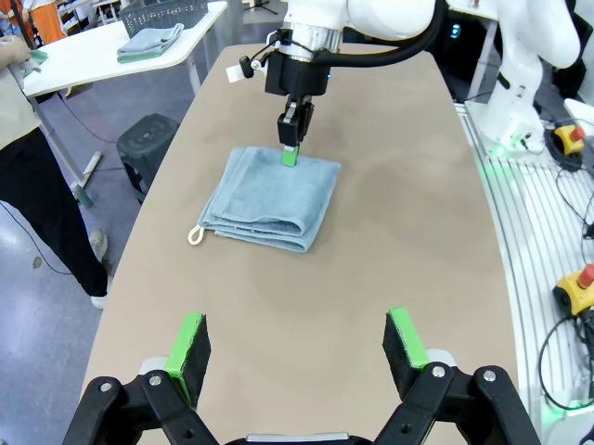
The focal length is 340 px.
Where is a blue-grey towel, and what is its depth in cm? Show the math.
Position in the image: (269, 203)
Opposite edges: (218, 185), (326, 210)
Size in the image = √((326 − 218)² + (210 − 185)²) = 111 px
Physical size ≈ 18.2 cm
Distance = focal length × physical size / size in the image = 340 × 18.2 / 111 = 55.7 cm
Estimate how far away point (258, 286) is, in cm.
45.7
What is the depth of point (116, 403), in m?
0.081
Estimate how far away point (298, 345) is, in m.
0.407
